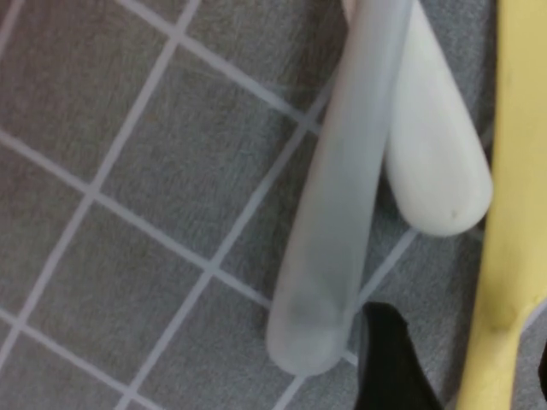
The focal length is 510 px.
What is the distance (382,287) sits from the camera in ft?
0.520

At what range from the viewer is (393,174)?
14.3cm

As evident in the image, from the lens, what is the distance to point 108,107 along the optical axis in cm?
15.6

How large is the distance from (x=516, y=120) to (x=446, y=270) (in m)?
0.047

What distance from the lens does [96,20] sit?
151mm

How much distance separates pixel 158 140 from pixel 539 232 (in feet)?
0.372

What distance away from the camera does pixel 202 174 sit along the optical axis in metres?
0.157

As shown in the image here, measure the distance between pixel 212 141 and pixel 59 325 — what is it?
8.3 cm

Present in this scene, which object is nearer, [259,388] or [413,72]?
[413,72]

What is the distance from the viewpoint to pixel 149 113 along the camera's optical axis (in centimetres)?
15.5

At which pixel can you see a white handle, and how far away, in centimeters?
[436, 171], 13.8 centimeters

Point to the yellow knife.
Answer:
(508, 214)

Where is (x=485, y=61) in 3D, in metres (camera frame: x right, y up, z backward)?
(0.059, 0.041, -0.142)

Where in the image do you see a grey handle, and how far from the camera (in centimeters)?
(342, 214), 14.2 centimeters

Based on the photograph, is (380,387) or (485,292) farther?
(485,292)

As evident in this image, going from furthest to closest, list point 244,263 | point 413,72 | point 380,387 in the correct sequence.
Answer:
1. point 244,263
2. point 413,72
3. point 380,387

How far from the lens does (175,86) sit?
0.152 m

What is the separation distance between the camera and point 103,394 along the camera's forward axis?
0.180 m

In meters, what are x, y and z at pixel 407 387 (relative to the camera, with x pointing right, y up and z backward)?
(0.021, -0.026, -0.078)
